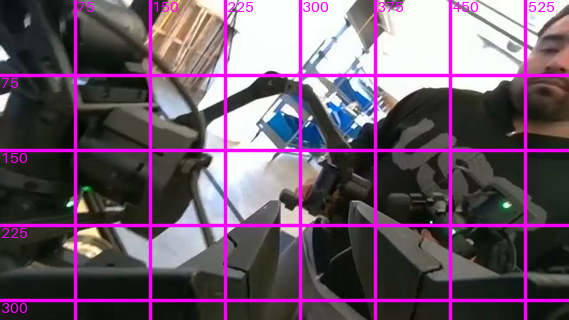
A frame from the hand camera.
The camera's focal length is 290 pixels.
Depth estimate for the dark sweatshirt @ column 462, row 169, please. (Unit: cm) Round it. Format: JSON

{"answer_cm": 52}

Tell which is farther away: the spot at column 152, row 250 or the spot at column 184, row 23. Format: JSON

{"answer": "spot at column 184, row 23"}

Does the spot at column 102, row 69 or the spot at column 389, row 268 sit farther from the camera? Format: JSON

{"answer": "spot at column 102, row 69"}

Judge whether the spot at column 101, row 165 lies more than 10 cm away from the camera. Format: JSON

{"answer": true}

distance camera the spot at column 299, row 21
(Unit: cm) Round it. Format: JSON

{"answer_cm": 346}

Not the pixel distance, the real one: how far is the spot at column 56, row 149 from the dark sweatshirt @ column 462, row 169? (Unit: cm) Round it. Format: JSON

{"answer_cm": 57}

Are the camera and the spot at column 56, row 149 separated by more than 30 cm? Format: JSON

{"answer": false}

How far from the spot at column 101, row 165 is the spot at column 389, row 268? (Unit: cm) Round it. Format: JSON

{"answer_cm": 19}

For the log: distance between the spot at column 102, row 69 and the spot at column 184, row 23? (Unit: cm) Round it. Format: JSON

{"answer_cm": 374}

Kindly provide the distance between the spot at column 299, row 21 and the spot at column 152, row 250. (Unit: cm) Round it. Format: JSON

{"answer_cm": 301}

